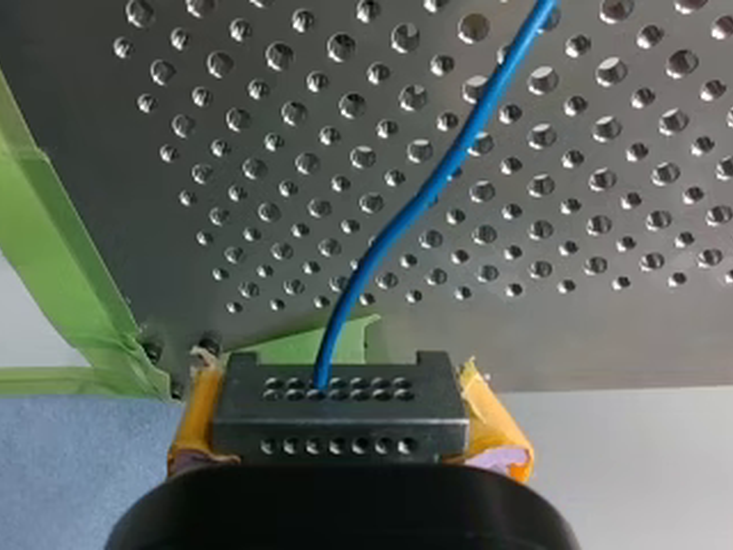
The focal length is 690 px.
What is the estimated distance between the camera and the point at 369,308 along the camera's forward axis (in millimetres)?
300

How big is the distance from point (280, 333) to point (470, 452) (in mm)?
211

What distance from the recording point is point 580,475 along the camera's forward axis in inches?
15.29

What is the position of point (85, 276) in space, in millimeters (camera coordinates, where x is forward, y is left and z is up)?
(301, 125, 0)

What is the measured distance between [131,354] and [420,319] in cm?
14.4

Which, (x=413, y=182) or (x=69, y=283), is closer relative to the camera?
(x=413, y=182)

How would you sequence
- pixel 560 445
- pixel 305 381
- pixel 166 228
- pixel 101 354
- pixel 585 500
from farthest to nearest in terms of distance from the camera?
pixel 585 500, pixel 560 445, pixel 101 354, pixel 166 228, pixel 305 381

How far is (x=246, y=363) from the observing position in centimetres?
12.2

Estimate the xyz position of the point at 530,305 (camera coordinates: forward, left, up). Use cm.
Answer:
(29.2, -6.8, -1.3)

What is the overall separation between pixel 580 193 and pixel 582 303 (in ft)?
0.186

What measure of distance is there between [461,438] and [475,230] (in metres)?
0.165

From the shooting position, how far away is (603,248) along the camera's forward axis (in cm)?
26.8

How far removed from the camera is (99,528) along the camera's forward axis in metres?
0.446

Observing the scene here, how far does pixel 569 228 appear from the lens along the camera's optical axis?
262 mm

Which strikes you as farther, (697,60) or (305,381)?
(697,60)

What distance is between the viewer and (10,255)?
297mm

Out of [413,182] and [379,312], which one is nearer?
[413,182]

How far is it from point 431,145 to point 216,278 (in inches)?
4.40

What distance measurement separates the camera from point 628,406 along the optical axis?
34.1 cm

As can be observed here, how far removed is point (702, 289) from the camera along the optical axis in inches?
11.00

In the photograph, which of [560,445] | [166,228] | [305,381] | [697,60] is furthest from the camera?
[560,445]

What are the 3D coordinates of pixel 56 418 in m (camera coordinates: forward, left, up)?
(0.393, 0.182, -0.084)

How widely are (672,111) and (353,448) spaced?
0.176 meters
